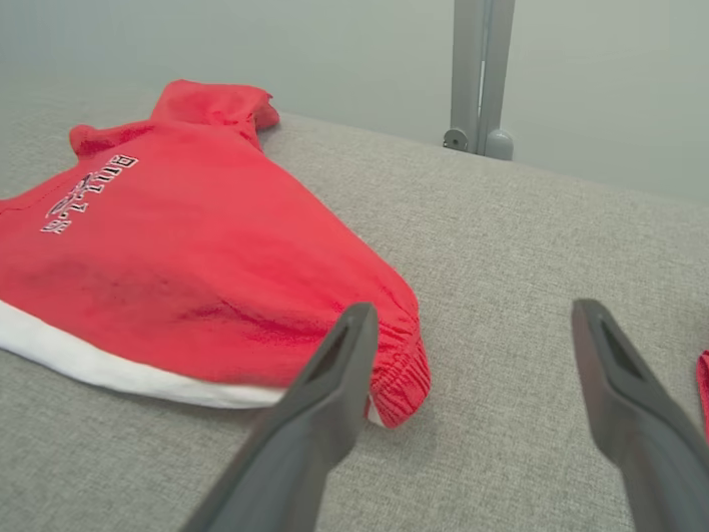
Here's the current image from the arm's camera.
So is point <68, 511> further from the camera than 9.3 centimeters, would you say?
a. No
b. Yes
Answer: b
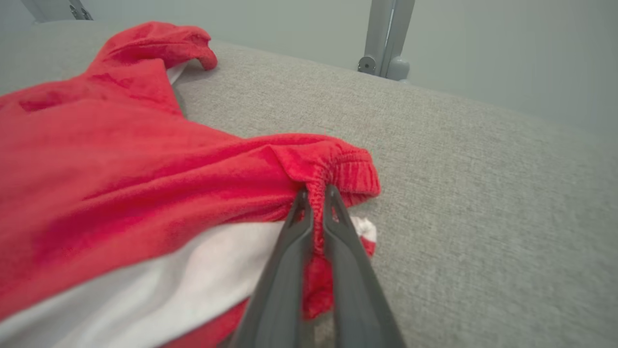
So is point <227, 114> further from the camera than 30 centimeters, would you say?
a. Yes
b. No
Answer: b
